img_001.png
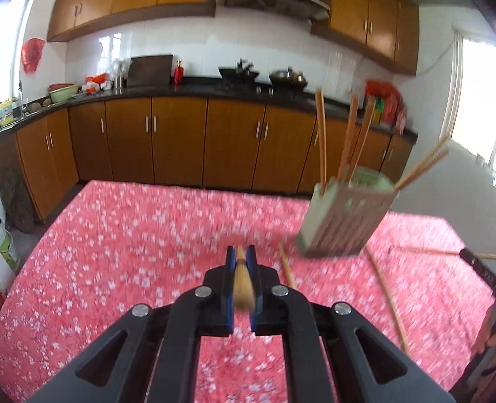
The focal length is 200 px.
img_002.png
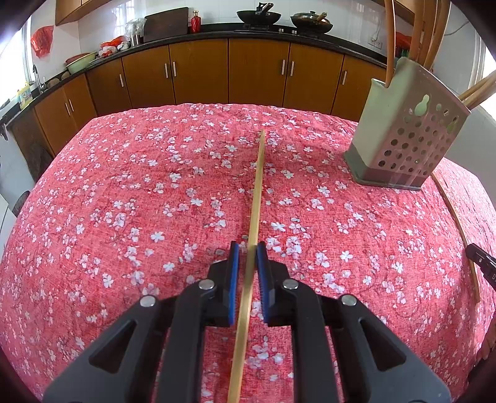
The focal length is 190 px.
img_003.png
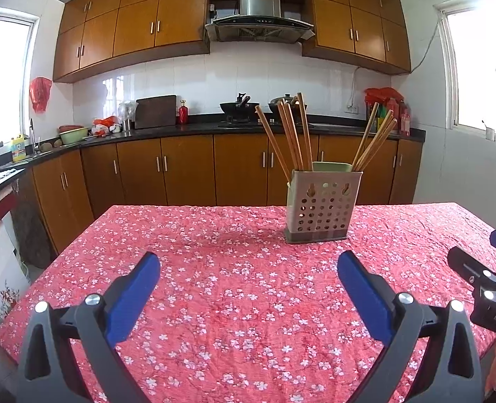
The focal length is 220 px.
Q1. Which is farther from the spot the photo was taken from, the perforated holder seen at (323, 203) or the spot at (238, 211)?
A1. the spot at (238, 211)

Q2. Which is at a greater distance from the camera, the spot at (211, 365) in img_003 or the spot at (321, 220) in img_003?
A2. the spot at (321, 220) in img_003

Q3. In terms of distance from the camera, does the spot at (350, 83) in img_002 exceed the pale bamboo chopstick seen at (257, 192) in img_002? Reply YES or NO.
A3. YES

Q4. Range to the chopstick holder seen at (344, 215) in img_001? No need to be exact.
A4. 27 centimetres

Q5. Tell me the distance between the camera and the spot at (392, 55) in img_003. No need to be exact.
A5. 135 centimetres

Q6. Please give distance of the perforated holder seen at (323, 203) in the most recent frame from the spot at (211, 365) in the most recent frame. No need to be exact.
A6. 31 centimetres

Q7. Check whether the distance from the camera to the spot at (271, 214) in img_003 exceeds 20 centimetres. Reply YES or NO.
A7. YES

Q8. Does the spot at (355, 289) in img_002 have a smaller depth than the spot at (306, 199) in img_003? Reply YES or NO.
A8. YES

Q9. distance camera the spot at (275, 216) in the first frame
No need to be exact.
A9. 40 centimetres

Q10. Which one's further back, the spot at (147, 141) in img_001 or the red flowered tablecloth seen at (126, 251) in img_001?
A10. the spot at (147, 141) in img_001

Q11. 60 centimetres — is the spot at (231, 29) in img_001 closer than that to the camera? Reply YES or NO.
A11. NO

